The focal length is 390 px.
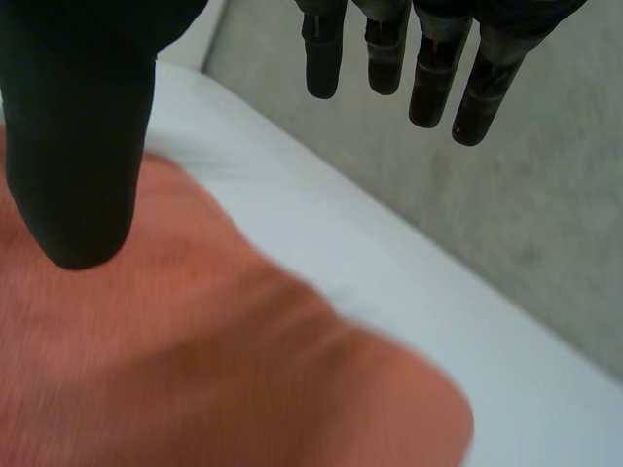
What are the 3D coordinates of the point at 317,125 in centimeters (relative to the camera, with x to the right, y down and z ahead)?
(1.9, -20.2, 73.7)

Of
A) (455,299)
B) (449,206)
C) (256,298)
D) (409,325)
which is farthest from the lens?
(449,206)

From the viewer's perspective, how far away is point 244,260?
315 mm

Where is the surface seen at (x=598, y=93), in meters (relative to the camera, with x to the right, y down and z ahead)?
(0.375, -0.177, 0.491)

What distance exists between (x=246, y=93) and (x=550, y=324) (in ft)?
2.32

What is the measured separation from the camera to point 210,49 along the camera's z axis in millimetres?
870

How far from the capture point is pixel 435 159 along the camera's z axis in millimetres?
617

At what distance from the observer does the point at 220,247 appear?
12.41 inches

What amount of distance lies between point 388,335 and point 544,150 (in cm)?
38.7

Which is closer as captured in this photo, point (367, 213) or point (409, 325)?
point (409, 325)

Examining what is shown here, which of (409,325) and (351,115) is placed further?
(351,115)

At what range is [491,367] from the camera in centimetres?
36.9

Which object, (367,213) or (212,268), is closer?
(212,268)

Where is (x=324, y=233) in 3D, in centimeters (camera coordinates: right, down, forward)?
(1.9, 0.4, 44.1)

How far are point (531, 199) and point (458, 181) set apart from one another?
10.6 cm

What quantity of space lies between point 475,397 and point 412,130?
0.44 m

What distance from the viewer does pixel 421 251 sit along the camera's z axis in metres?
0.56

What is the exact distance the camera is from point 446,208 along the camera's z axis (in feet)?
2.02

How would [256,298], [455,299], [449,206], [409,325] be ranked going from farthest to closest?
[449,206], [455,299], [409,325], [256,298]

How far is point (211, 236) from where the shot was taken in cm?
32.2

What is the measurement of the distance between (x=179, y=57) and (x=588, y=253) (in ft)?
2.73

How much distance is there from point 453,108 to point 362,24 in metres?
0.23

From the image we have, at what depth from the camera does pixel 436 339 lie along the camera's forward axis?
1.189 feet
